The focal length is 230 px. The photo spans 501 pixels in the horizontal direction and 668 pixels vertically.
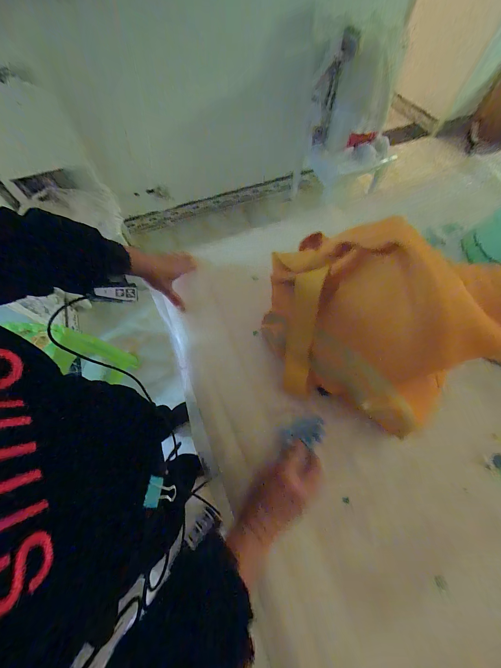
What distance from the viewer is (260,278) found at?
0.517m

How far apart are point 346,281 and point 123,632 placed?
43.7 centimetres

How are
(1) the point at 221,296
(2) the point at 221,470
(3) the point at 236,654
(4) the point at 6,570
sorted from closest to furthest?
(4) the point at 6,570 → (3) the point at 236,654 → (2) the point at 221,470 → (1) the point at 221,296

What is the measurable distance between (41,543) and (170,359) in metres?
0.321

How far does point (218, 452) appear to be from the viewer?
383 mm

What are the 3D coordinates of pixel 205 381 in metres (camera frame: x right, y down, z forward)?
(-0.087, 0.091, 0.454)

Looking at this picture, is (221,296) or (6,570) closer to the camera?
(6,570)

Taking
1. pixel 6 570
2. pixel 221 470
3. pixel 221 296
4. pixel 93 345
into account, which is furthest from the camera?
pixel 221 296

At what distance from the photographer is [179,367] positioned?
0.453 meters

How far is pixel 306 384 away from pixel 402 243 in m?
0.247

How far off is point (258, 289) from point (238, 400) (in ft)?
0.798

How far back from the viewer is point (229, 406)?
1.408ft

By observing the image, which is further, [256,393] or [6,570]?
[256,393]

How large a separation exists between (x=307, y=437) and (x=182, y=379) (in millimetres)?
249

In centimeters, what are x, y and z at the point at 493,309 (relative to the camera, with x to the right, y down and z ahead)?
(30.7, -3.1, 29.5)

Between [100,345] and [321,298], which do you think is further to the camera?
[100,345]

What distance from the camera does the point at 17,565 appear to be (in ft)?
0.412

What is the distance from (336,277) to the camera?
0.286m

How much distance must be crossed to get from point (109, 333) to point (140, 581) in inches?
13.19

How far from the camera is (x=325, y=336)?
13.90 inches

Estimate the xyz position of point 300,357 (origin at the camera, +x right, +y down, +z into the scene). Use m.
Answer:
(0.084, 0.039, 0.392)

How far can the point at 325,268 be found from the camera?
0.912 ft

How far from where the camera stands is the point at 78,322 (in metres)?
0.374
